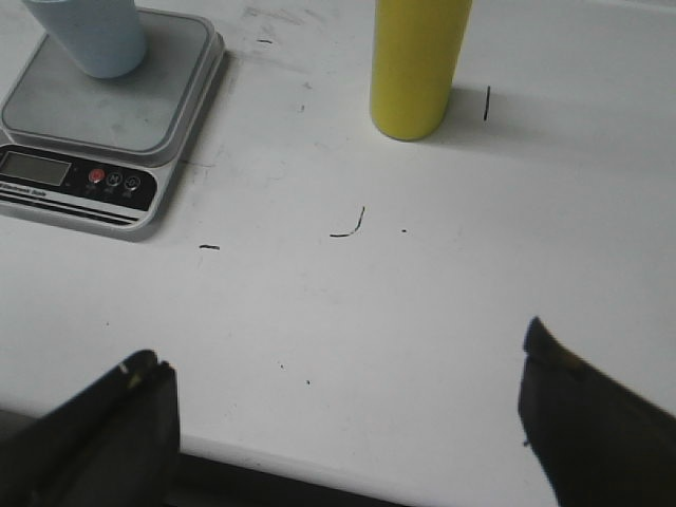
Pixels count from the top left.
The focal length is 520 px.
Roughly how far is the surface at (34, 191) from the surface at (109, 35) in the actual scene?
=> Approximately 5.1 inches
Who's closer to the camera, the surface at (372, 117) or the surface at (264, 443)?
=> The surface at (264, 443)
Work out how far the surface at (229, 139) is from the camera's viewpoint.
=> Approximately 17.3 inches
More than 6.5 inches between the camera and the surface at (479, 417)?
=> Yes
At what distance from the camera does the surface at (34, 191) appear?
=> Approximately 15.6 inches
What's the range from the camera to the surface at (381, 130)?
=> Approximately 17.1 inches
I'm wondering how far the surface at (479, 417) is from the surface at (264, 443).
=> Approximately 5.4 inches
